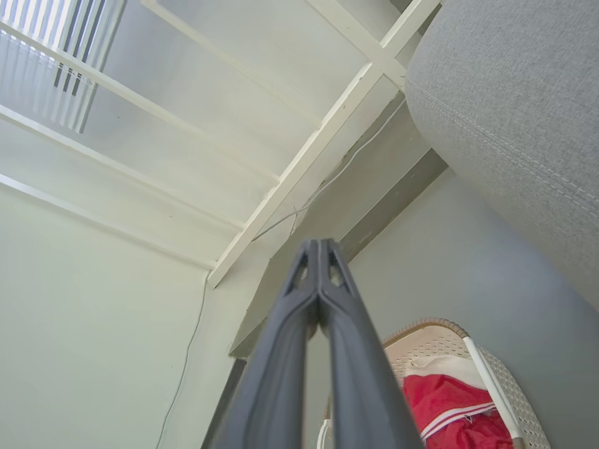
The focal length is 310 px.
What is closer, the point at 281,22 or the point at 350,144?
the point at 281,22

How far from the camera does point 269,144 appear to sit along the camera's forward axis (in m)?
0.839

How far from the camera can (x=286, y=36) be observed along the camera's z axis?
2.265 feet

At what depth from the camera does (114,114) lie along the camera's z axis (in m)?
0.760

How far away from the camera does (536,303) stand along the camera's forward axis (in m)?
0.425

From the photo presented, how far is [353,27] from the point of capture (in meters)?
0.627

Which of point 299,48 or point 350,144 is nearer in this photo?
point 299,48

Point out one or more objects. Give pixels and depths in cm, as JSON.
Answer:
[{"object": "grey sofa", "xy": [569, 112], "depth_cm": 17.6}]

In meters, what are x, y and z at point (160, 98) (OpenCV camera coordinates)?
(-0.330, -0.300, 0.733)

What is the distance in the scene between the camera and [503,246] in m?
0.502

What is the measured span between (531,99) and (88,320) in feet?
3.541

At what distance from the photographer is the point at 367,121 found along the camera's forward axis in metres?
0.935

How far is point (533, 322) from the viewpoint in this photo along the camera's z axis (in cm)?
41.9

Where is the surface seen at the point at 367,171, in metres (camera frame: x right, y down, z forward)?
(0.186, -0.145, 0.832)

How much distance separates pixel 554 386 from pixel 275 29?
31.69 inches

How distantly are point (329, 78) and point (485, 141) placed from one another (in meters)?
0.590

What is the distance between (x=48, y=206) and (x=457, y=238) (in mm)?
1028

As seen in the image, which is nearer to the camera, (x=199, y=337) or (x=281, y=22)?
(x=281, y=22)
